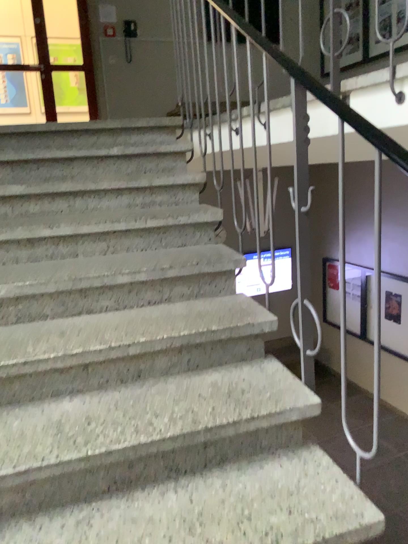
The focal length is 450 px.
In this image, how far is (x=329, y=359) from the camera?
1395 mm

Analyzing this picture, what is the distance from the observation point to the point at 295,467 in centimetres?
127

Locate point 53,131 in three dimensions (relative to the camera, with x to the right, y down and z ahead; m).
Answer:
(-0.89, -0.80, 2.67)

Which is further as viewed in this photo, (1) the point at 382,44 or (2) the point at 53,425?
(1) the point at 382,44

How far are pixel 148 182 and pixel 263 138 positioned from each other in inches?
27.6

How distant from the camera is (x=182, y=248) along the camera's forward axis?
1.81 m

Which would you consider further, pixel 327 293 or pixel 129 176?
pixel 129 176

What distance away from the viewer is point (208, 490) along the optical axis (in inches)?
47.5

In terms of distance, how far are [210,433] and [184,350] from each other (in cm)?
33

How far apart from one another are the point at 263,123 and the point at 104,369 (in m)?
1.46

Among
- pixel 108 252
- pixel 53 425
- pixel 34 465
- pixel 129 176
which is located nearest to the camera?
pixel 34 465

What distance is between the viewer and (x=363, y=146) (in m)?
1.17

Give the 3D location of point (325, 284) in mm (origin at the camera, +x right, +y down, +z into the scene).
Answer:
(352, 54, 1300)

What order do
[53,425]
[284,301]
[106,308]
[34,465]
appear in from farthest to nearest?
[106,308], [284,301], [53,425], [34,465]

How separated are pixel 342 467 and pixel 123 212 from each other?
4.52 ft

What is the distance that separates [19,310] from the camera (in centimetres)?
165

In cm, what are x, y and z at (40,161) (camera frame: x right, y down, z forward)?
(-88, -57, 244)

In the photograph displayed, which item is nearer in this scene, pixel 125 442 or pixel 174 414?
pixel 125 442

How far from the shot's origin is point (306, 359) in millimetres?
1423

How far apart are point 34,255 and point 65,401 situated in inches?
29.8

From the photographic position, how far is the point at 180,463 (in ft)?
4.21

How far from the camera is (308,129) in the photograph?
4.78 ft

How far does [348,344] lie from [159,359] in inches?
25.9
